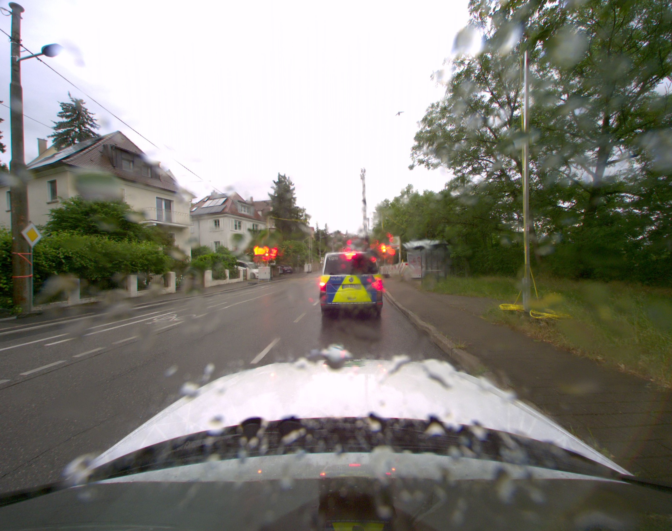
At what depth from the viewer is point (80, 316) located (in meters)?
7.59

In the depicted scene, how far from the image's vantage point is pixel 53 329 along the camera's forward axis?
20.8 feet

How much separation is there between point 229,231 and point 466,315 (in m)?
34.3

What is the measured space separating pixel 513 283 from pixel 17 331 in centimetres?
1730

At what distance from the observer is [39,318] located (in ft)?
23.9

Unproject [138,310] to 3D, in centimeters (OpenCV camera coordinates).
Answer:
(-717, 163, 892)

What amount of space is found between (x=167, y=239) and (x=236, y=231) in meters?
15.1

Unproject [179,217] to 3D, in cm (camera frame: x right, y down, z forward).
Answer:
(-1499, -427, 2343)

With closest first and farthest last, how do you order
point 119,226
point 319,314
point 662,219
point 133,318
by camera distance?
point 319,314 < point 133,318 < point 662,219 < point 119,226

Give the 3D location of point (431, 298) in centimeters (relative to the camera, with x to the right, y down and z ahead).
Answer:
(361, 135, 1001)

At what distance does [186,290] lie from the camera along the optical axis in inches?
637

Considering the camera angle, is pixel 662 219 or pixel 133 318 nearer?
pixel 133 318

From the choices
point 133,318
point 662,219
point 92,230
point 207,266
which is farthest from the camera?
point 207,266

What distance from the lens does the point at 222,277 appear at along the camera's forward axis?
19.5 meters

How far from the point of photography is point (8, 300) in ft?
25.2

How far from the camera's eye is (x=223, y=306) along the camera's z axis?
30.9 feet

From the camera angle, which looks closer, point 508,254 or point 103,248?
point 103,248

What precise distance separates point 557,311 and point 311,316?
5.46 metres

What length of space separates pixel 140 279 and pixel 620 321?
17294mm

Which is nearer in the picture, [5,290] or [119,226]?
[5,290]

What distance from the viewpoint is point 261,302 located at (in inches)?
419

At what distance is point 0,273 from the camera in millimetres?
7607

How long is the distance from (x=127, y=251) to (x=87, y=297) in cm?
243
